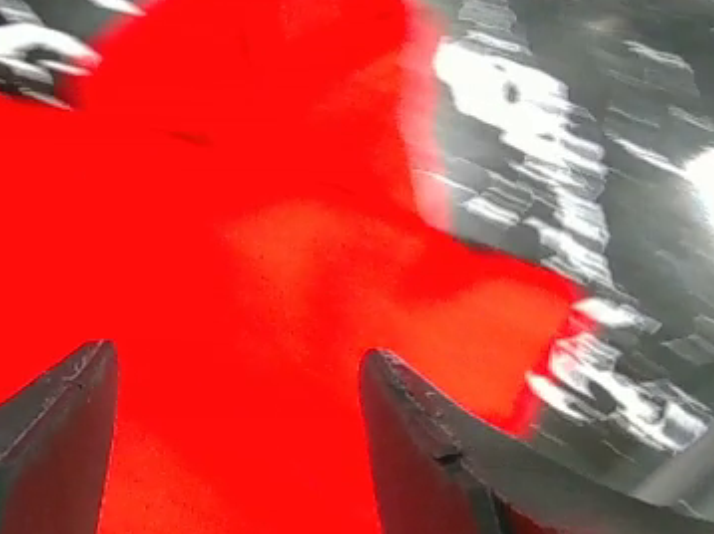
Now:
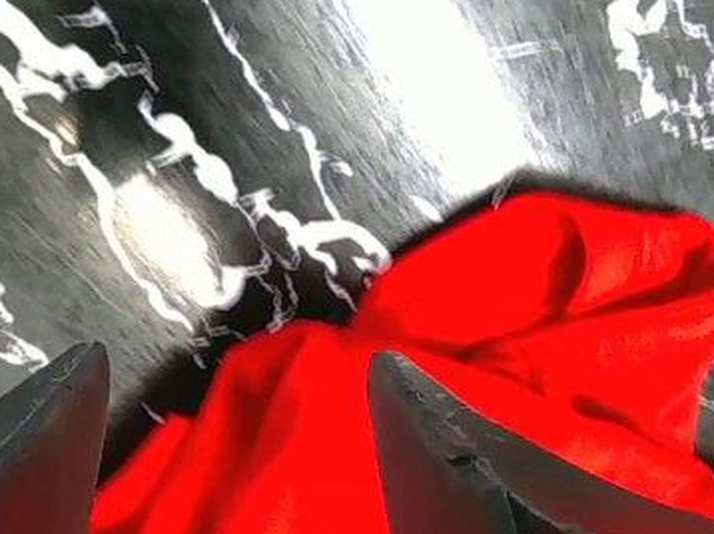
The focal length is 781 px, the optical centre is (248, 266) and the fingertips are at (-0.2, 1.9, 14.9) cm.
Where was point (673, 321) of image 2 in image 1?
[370, 84]
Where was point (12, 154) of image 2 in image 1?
out of view
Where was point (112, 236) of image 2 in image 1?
out of view
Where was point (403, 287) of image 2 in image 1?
[109, 84]
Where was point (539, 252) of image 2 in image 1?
[228, 30]
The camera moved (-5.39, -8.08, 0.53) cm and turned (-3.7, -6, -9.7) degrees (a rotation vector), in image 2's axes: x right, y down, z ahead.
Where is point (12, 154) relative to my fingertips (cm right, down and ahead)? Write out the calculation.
In image 1: out of view, so can't triangulate
Depth ~ 20.5 cm
Right of the camera = (x - centre x) * depth / focal length = (12 - 248) * 20.5 / 781 = -6.2 cm
Down from the camera = (y - centre y) * depth / focal length = (154 - 266) * 20.5 / 781 = -2.9 cm
From the fingertips = (right, down, depth) - fingertips = (-6.2, -2.9, 20.5) - (-0.2, 1.9, 14.9) = (-6.0, -4.8, 5.6) cm
If I closed now, would that point be between the fingertips? no
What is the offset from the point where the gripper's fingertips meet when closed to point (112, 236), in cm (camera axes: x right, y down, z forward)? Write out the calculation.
In image 1: out of view, so can't triangulate
Depth ~ 21.7 cm
Right of the camera = (x - centre x) * depth / focal length = (112 - 248) * 21.7 / 781 = -3.8 cm
Down from the camera = (y - centre y) * depth / focal length = (236 - 266) * 21.7 / 781 = -0.8 cm
From the fingertips = (right, down, depth) - fingertips = (-3.8, -0.8, 21.7) - (-0.2, 1.9, 14.9) = (-3.6, -2.7, 6.8) cm
If I closed now, would that point be between the fingertips? no
